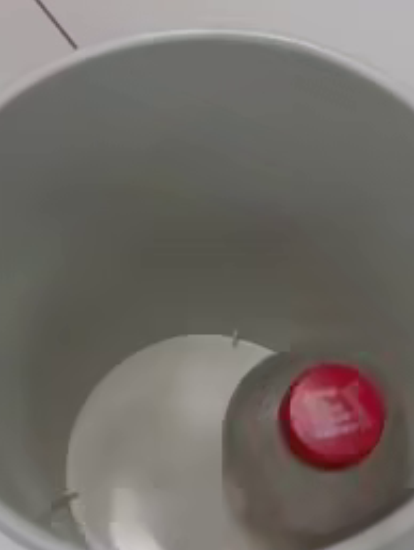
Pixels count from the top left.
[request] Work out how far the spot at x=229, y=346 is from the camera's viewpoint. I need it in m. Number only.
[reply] 0.501
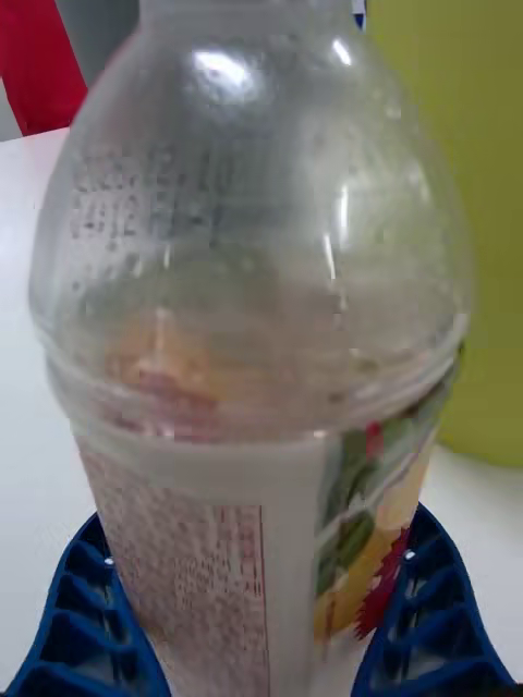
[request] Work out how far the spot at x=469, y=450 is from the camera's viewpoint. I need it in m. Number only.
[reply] 0.208
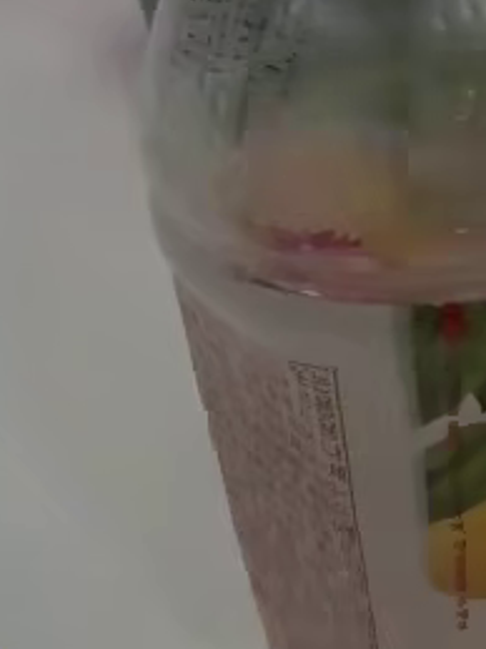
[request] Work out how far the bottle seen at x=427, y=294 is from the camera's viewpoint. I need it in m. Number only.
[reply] 0.095
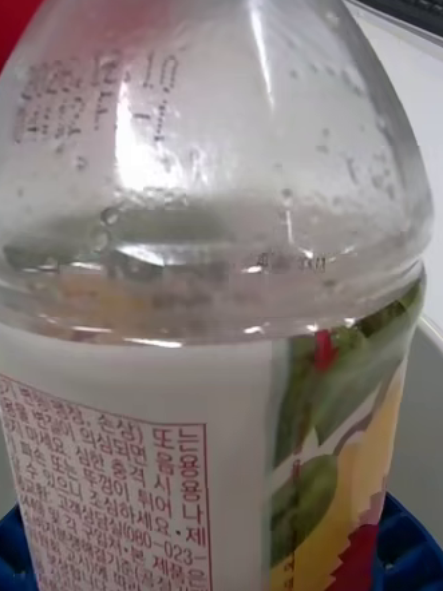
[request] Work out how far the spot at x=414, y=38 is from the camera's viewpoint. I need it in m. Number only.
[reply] 0.654
